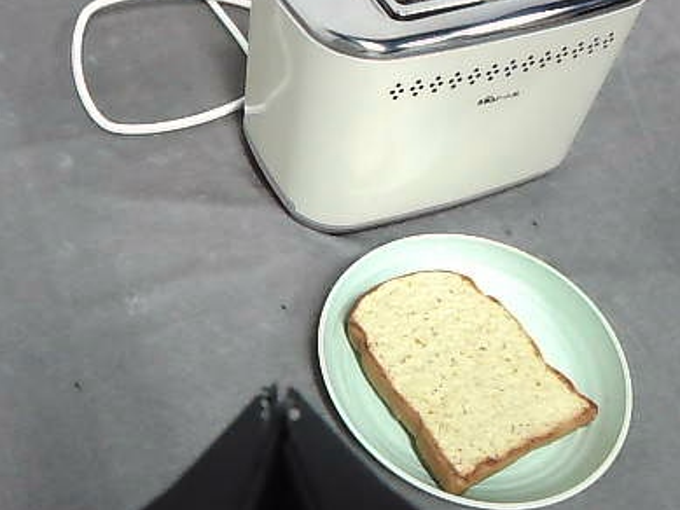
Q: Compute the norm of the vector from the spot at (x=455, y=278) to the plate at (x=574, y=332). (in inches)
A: 3.3
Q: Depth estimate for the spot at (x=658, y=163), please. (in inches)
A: 27.0
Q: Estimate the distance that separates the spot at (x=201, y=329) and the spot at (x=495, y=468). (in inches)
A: 8.1
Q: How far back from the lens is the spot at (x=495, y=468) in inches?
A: 18.2
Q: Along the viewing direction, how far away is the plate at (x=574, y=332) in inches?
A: 20.9
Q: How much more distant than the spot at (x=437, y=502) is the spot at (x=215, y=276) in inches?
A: 3.1
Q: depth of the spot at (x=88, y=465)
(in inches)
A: 18.1
